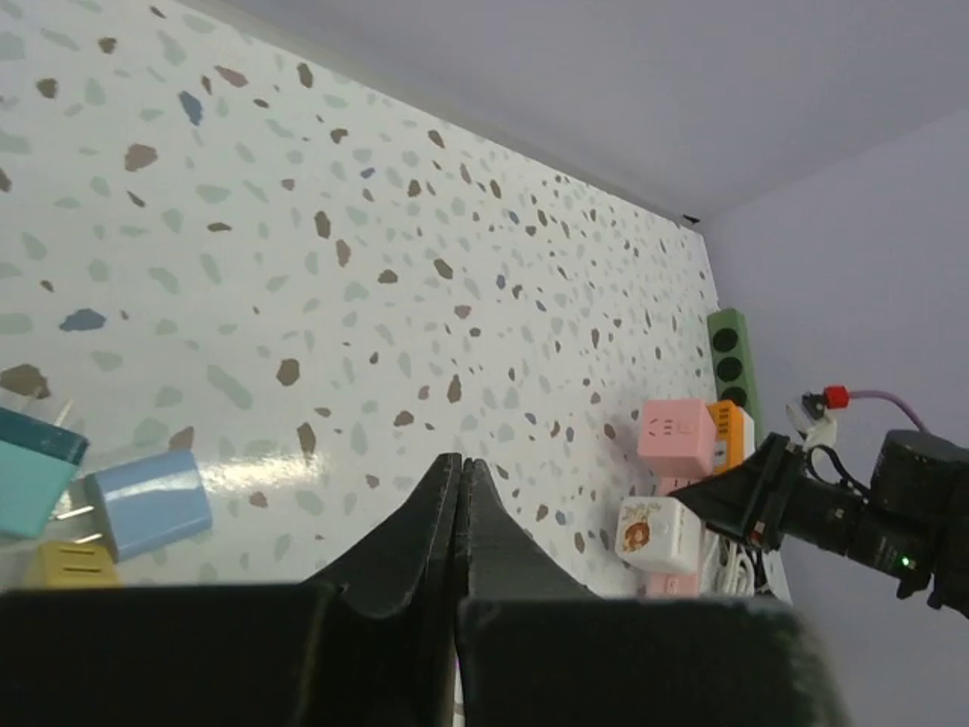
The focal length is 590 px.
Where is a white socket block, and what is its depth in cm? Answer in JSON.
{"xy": [660, 536], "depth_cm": 50.9}
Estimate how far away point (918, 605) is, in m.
0.800
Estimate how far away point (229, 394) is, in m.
0.332
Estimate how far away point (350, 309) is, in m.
0.409
